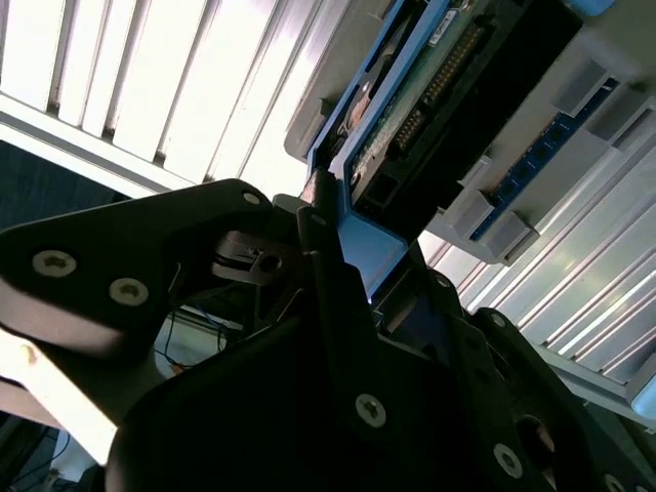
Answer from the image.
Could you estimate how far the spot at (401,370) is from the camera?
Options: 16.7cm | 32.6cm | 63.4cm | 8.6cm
8.6cm

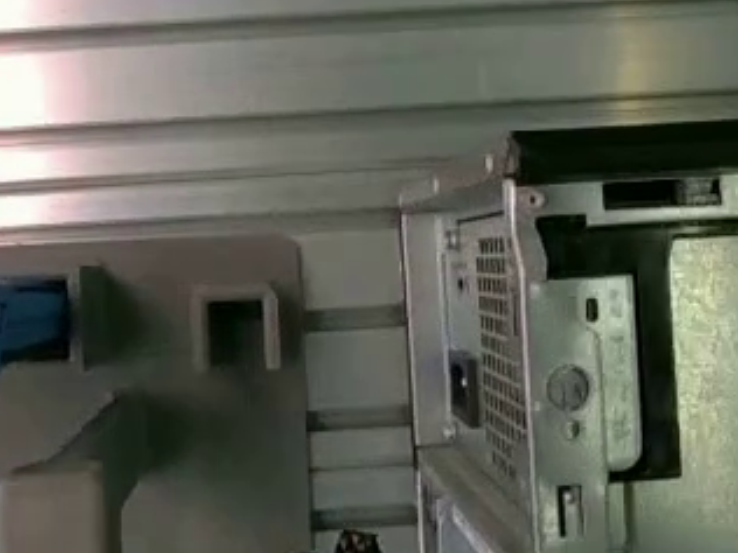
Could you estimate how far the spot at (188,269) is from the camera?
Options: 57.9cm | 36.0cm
36.0cm

